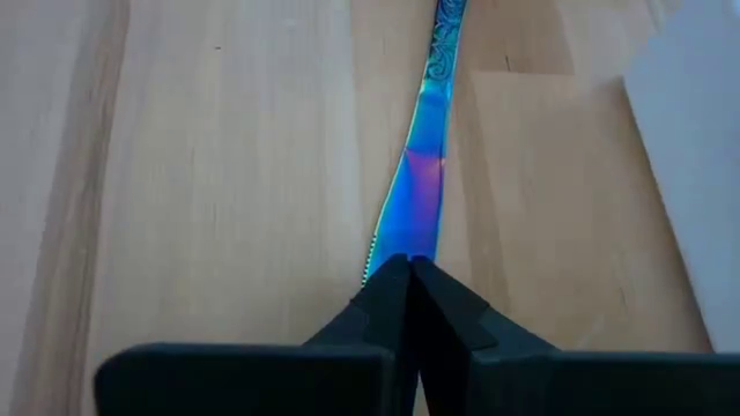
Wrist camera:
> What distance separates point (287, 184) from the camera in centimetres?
Somewhere near 12.8 cm.
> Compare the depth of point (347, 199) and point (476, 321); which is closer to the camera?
I'd say point (476, 321).
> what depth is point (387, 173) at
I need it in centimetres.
The depth is 13.6 cm.
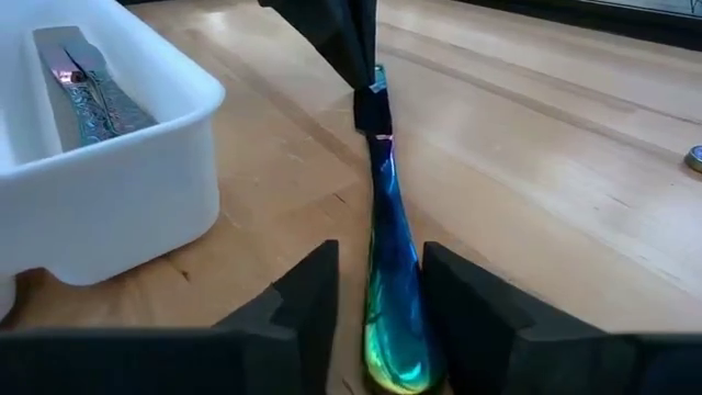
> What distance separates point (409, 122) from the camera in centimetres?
Somewhere near 21.1 cm.
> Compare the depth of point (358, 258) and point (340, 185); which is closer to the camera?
I'd say point (358, 258).
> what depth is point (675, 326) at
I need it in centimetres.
The depth is 10.9 cm.
